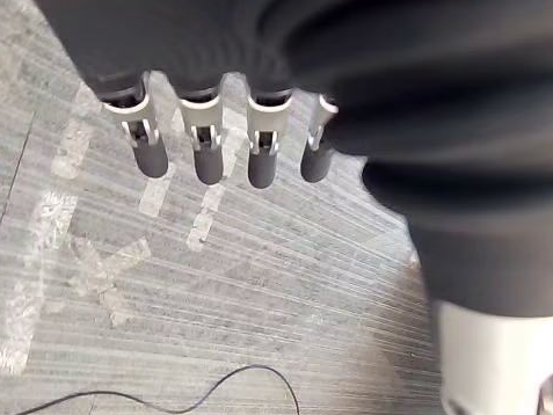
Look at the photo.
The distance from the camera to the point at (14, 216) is 54.5 centimetres.
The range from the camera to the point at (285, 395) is 91.1 centimetres.
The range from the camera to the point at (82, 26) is 6.8 centimetres.
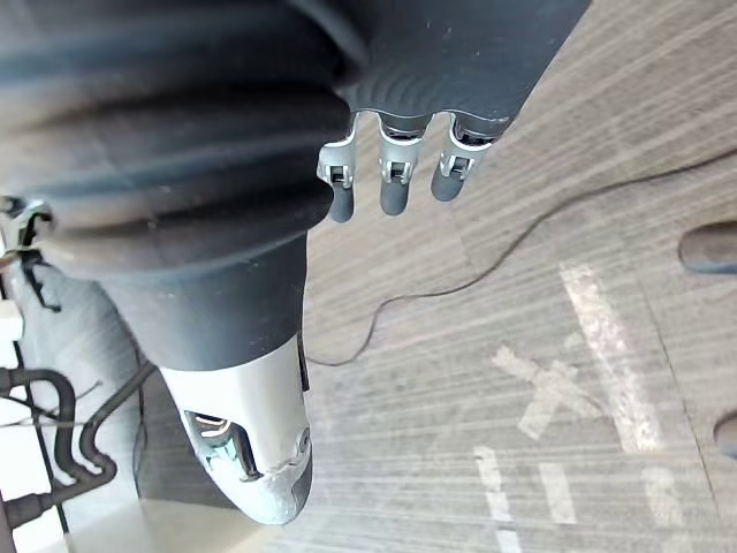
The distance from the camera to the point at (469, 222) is 66.5 centimetres.
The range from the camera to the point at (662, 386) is 52.9 centimetres.
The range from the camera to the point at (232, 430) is 8.2 centimetres.
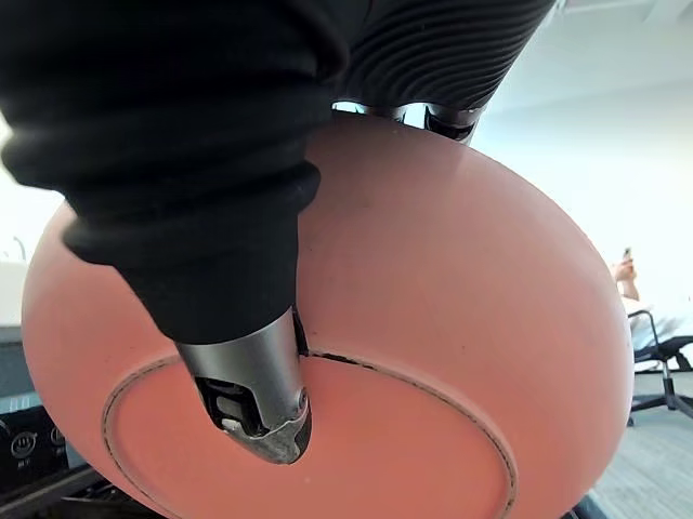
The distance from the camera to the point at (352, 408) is 9.8 centimetres.
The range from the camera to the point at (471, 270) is 8.7 centimetres.
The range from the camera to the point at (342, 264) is 8.4 centimetres.
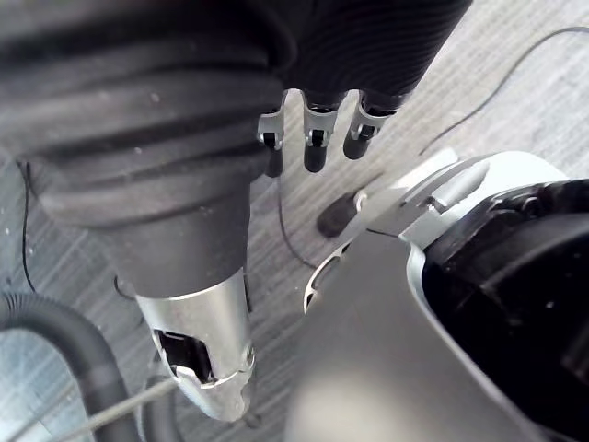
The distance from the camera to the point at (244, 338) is 7.9 centimetres.
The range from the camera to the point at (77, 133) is 4.1 centimetres.
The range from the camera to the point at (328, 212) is 56.8 centimetres.
